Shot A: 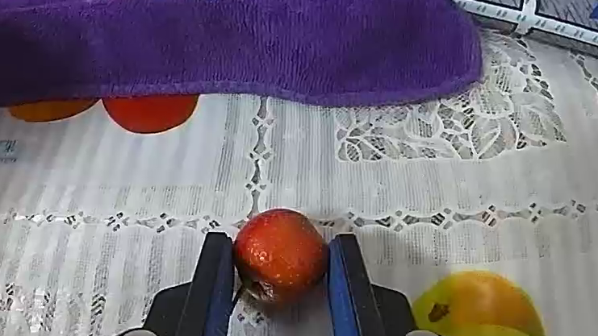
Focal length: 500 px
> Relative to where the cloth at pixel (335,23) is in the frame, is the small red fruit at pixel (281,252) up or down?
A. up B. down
B
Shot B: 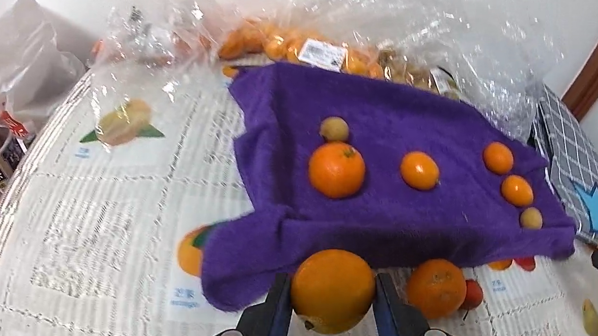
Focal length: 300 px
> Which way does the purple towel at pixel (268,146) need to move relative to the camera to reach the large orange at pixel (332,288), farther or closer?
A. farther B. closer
B
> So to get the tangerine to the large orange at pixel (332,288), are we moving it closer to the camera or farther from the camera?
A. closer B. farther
A
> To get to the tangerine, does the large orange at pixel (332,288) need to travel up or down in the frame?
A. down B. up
B
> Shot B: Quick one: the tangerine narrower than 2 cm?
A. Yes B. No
B
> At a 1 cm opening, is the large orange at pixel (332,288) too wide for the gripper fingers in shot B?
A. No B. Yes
B
